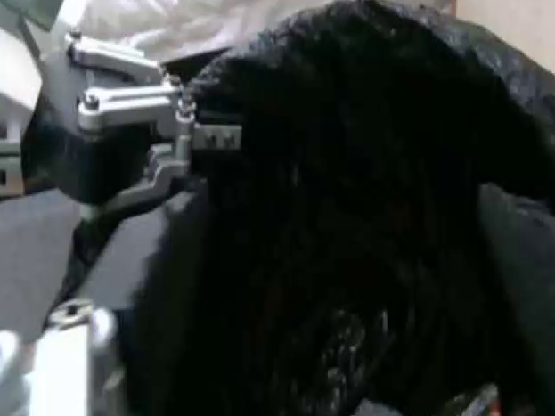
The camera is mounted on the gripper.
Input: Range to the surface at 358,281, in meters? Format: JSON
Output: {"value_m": 0.315}
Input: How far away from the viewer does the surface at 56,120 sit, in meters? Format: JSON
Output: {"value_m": 0.185}
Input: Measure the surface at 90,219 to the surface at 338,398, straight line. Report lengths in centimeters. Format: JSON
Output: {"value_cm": 21.6}
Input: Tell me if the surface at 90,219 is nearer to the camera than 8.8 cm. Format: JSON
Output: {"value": false}
